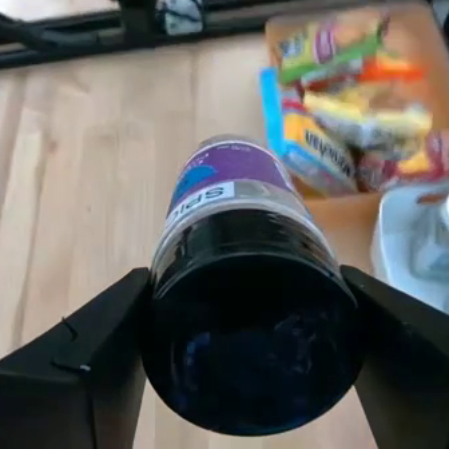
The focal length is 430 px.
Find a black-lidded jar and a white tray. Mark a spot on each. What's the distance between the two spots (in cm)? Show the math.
Black-lidded jar: at (253, 349), depth ≈ 8.7 cm
White tray: at (401, 210), depth ≈ 40.1 cm
Difference in the image plane ≈ 18.0 cm
Depth difference = 40.1 − 8.7 = 31.4 cm
Straight-line distance = √(difference in the image plane² + depth difference²) = √(18.0² + 31.4²) = 36.2 cm
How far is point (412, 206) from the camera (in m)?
0.398
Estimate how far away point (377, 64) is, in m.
0.443
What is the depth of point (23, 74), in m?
0.633
